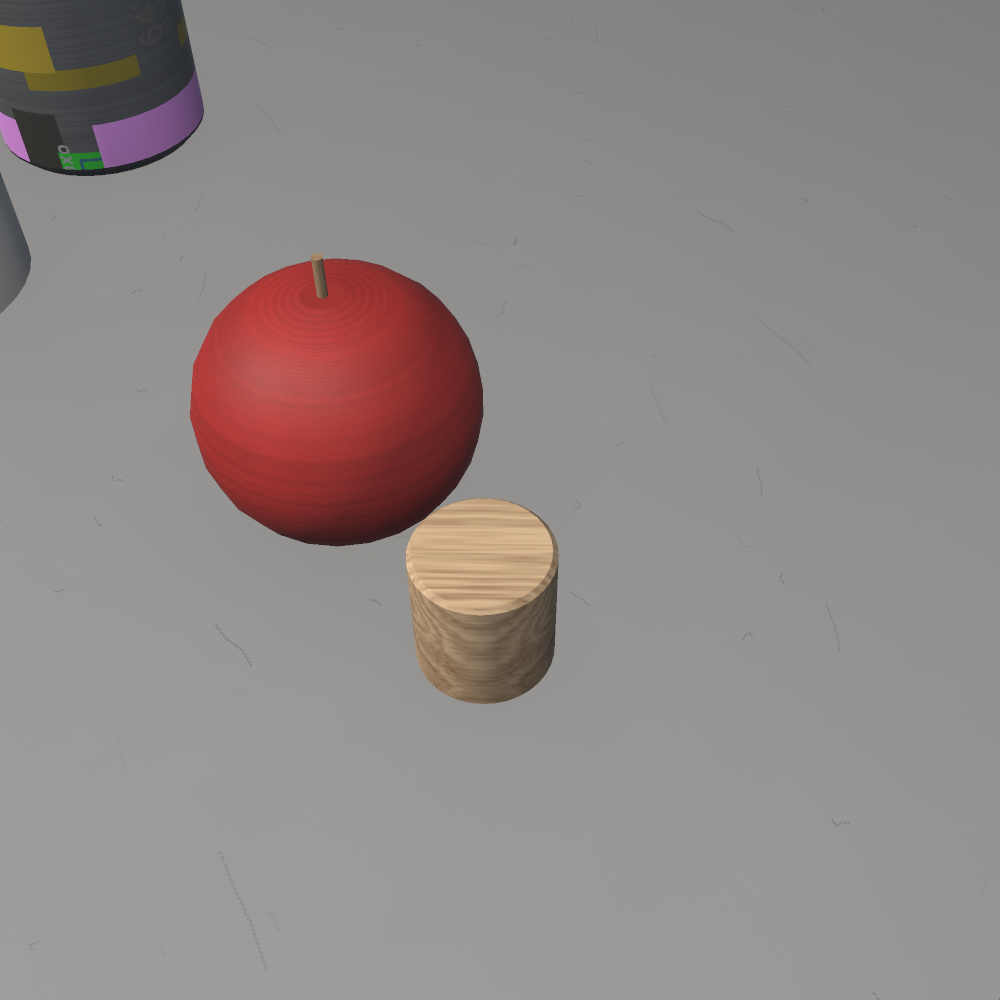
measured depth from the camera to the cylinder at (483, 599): 9.1 in
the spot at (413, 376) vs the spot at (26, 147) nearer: the spot at (413, 376)
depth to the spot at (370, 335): 9.7 in
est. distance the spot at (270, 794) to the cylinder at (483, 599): 2.5 in
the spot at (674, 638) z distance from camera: 10.5 in
